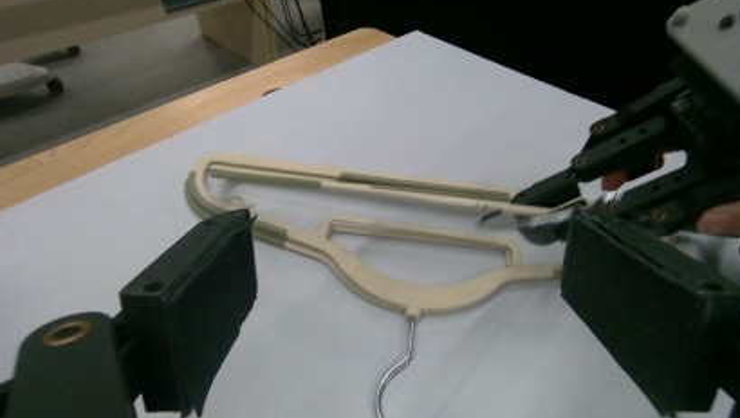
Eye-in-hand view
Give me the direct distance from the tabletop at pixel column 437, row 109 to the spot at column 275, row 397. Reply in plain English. I'd say 340 mm.
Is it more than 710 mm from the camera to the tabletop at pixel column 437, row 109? no
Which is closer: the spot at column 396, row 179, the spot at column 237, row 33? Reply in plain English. The spot at column 396, row 179, I think.
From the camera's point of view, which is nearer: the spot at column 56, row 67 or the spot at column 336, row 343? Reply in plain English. The spot at column 336, row 343 is nearer the lens.
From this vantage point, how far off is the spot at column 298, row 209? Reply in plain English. 333 mm or so.
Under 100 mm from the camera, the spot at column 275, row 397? no
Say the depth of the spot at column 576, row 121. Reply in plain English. The spot at column 576, row 121 sits about 439 mm away.
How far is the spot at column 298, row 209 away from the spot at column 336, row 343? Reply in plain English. ~124 mm
